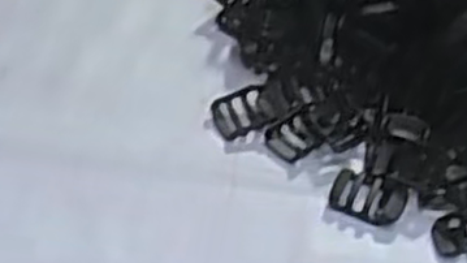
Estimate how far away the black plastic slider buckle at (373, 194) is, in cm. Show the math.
Opposite edges: (332, 184), (404, 210)
Physical size ≈ 4.0 cm
Apparent size = √((404 - 332)² + (210 - 184)²) = 77 px
Focal length ≈ 990 px
Distance from the camera = focal length · physical size / apparent size = 990 · 4.0 / 77 = 51.4 cm
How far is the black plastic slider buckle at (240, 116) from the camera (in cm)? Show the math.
Opposite edges: (213, 129), (267, 107)
Physical size ≈ 3.2 cm
Apparent size = √((267 - 213)² + (129 - 107)²) = 58 px
Distance from the camera = focal length · physical size / apparent size = 990 · 3.2 / 58 = 54.6 cm
